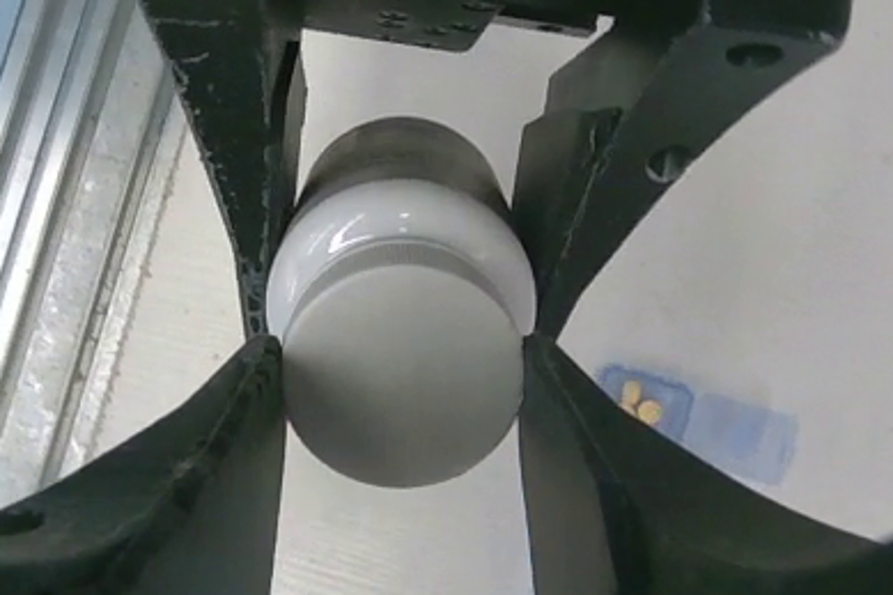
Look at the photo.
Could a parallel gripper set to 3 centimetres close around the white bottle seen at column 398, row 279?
No.
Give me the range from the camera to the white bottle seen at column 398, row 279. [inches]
5.4 inches.
